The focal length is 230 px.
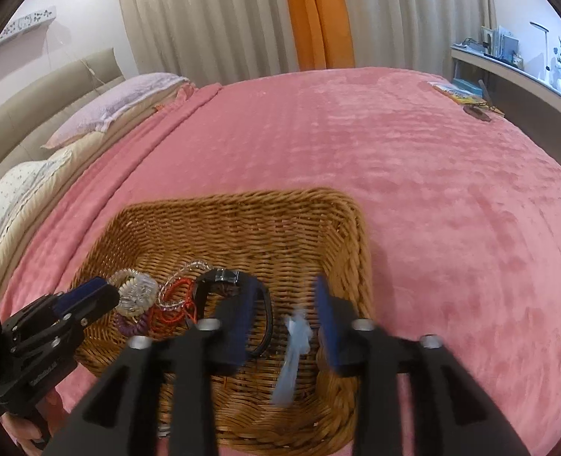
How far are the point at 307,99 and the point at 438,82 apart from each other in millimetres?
624

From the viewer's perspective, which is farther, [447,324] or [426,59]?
[426,59]

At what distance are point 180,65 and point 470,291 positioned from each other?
2.166 m

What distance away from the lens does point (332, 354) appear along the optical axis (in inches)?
2.79

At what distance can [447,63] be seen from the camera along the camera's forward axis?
110.3cm

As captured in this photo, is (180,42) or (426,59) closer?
(426,59)

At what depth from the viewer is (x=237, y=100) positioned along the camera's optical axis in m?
0.727

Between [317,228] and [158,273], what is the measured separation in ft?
0.588

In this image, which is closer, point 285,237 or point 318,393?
point 318,393

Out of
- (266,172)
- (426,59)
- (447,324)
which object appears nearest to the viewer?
(447,324)

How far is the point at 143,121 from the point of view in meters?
0.733

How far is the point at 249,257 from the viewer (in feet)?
0.731

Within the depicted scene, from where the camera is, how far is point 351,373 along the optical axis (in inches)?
2.59

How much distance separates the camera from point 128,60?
126.8cm

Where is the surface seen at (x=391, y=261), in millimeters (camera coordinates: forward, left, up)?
(194, -102, -31)

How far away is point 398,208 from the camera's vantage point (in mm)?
235

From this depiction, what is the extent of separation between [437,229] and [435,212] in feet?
0.090

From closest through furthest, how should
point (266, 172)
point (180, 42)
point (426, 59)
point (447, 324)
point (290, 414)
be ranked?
point (290, 414)
point (447, 324)
point (266, 172)
point (426, 59)
point (180, 42)

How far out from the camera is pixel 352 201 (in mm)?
173

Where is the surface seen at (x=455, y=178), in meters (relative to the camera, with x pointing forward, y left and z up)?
(0.251, -0.244, 0.069)

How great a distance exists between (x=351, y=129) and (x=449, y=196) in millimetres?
228

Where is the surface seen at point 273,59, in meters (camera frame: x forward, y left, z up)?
(1.374, 0.060, 1.242)

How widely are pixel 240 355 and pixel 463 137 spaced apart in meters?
0.504
